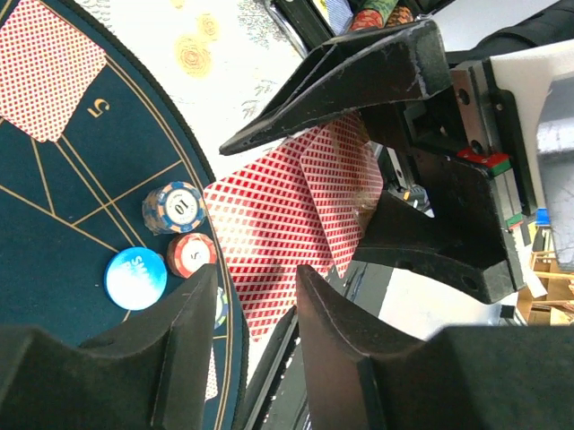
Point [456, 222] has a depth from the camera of 17.9 cm.
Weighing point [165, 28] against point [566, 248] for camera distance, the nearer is point [566, 248].
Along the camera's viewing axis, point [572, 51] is 11.0 cm out.
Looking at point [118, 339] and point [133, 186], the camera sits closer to point [118, 339].
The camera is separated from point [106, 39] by 30.3 cm.
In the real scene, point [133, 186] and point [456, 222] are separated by 24.2 cm, point to point.
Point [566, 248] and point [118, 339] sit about 10.6 cm from each other.
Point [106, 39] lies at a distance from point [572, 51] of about 31.2 cm.
